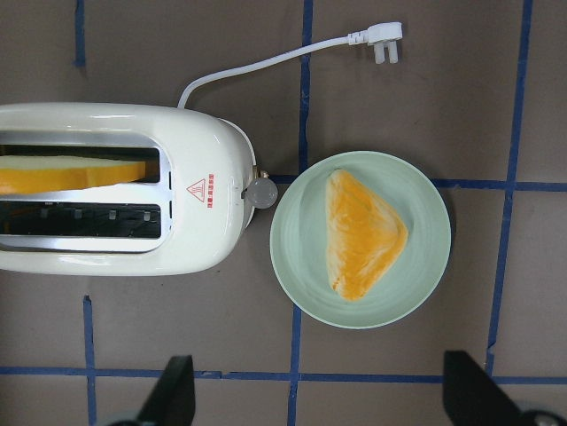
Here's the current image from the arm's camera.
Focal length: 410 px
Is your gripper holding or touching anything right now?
No, the gripper's fingers are open with nothing between them.
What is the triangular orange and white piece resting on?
It is resting on a round, pale green plate.
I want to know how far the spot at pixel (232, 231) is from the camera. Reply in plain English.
Around 309mm.
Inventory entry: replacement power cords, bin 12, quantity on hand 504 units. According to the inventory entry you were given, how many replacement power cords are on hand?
There are 504 units on hand.
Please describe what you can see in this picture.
A white toaster with a yellow-orange slice in one slot sits on a brown surface marked with a grid of blue lines, beside a pale green plate holding a triangular orange and white piece that looks like bread, with a white cord and plug above and two dark gripper fingers at the bottom edge.
